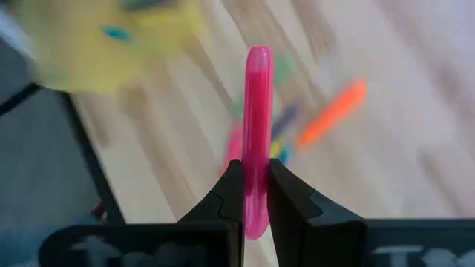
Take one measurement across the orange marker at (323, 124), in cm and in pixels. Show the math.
Physical size ≈ 9.1 cm
Opposite edges: (299, 148), (365, 85)
Size in pixels = √((365 - 299)² + (148 - 85)²) = 91 px
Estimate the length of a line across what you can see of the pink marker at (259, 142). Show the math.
Physical size ≈ 1.0 cm
Opposite edges: (243, 142), (270, 143)
Size in pixels = √((270 - 243)² + (143 - 142)²) = 27 px
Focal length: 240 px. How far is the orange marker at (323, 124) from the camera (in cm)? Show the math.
Depth = focal length · physical size / size in pixels = 240 · 9.1 / 91 = 24.0 cm
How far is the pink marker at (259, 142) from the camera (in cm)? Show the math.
Depth = focal length · physical size / size in pixels = 240 · 1.0 / 27 = 8.9 cm
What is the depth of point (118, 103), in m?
0.307
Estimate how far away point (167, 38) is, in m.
0.290
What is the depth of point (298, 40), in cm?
26.0
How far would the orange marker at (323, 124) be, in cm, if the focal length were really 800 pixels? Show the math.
Depth = focal length · physical size / size in pixels = 800 · 9.1 / 91 = 80.0 cm
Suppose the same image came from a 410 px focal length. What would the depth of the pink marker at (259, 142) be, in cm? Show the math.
Depth = focal length · physical size / size in pixels = 410 · 1.0 / 27 = 15.2 cm
